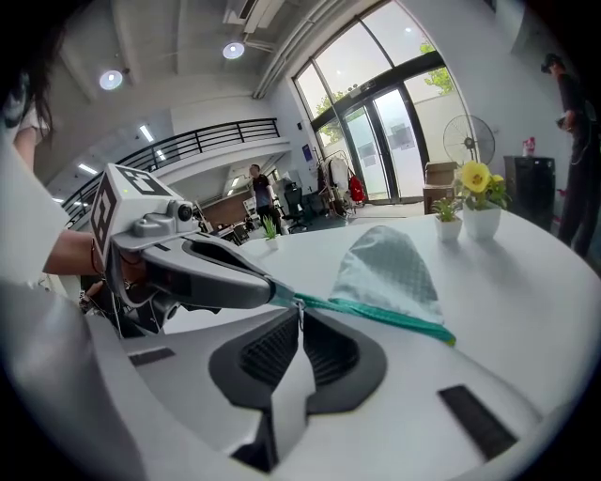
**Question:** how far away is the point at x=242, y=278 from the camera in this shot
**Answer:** 9 cm

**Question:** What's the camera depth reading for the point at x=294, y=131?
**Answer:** 367 cm

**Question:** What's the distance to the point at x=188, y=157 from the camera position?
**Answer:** 280 cm

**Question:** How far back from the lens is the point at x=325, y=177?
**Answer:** 333 cm

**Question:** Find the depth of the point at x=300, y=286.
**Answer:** 29 cm

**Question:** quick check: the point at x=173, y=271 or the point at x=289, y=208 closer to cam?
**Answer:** the point at x=173, y=271

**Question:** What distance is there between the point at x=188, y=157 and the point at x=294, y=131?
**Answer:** 308 cm

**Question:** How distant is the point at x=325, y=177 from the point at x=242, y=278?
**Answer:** 364 cm

